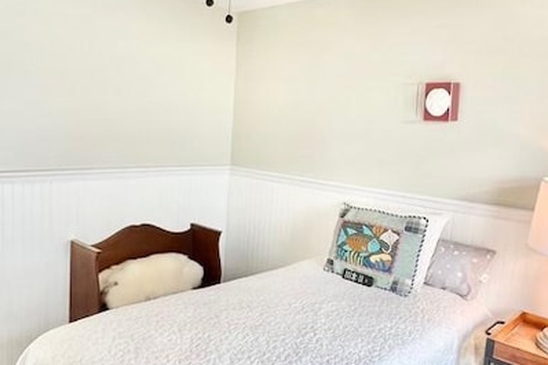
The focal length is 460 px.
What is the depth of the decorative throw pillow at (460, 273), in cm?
235.0
